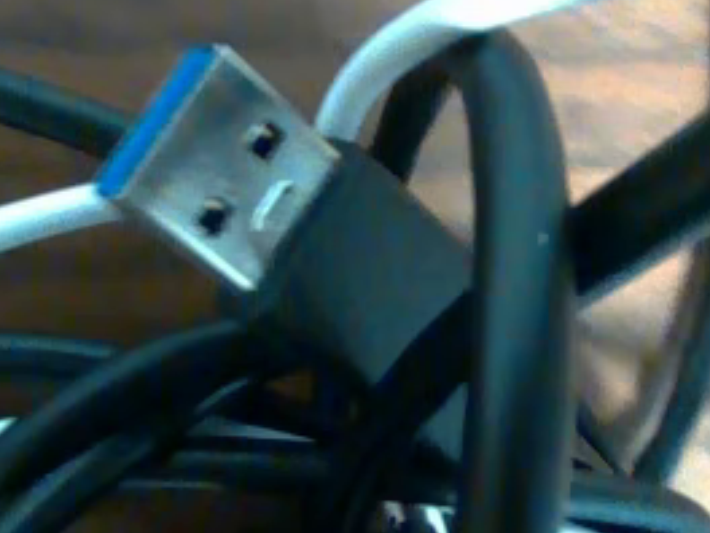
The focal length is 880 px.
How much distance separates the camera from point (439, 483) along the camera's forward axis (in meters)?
0.078

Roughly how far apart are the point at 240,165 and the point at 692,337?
74 millimetres

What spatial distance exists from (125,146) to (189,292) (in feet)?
0.093

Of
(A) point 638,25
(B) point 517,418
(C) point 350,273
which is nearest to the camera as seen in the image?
(B) point 517,418

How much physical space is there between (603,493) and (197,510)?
0.139 ft

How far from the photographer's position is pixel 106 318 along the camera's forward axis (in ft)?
0.289

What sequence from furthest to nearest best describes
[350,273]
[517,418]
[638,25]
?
1. [638,25]
2. [350,273]
3. [517,418]

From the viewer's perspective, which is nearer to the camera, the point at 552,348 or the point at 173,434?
the point at 552,348

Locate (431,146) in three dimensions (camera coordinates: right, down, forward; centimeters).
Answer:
(0.8, -1.3, 9.8)

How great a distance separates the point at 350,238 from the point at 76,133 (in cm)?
3.1

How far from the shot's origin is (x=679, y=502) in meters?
0.090

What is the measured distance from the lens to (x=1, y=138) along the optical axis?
0.275 ft

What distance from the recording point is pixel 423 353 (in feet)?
0.232

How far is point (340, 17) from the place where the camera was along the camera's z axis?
0.309 ft

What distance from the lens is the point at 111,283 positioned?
0.088 meters

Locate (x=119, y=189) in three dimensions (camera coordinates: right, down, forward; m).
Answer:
(-0.017, -0.006, 0.063)

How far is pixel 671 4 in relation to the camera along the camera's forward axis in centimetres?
10.8

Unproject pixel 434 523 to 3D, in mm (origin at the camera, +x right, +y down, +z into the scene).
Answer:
(7, 24, 83)

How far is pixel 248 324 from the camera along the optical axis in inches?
2.74

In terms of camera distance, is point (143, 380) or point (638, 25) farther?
point (638, 25)

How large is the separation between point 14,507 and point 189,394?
17 millimetres

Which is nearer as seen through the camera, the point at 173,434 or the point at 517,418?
the point at 517,418

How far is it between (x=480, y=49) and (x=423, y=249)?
0.017 metres
